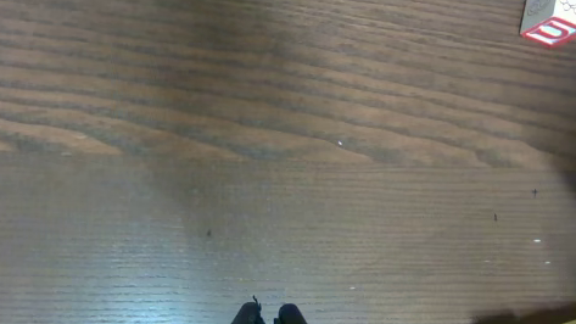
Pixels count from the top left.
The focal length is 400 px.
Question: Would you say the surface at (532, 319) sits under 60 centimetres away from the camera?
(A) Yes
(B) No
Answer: (A) Yes

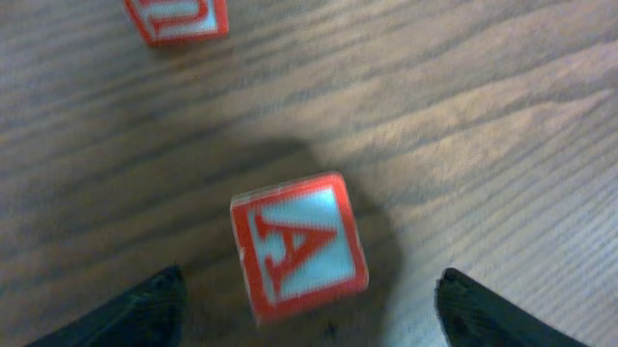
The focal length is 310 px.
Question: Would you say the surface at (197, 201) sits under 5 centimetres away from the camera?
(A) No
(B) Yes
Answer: (A) No

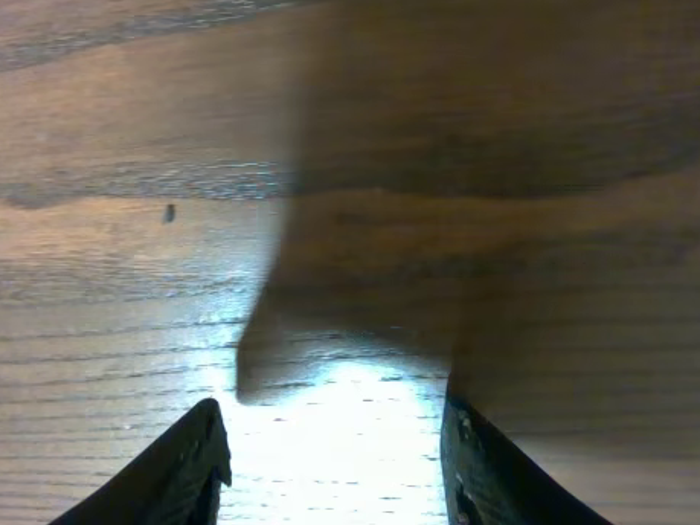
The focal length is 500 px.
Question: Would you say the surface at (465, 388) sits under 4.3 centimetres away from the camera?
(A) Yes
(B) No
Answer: (B) No

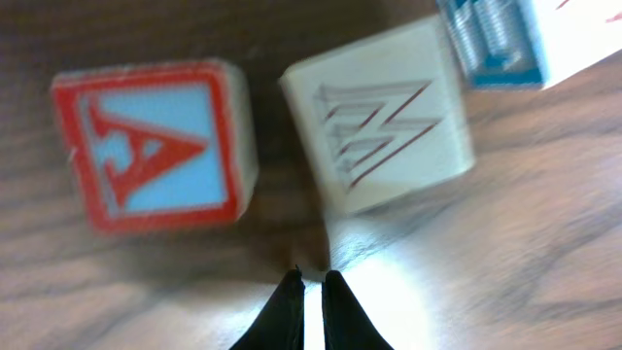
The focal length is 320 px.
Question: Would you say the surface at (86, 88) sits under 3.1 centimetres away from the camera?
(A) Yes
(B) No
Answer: (B) No

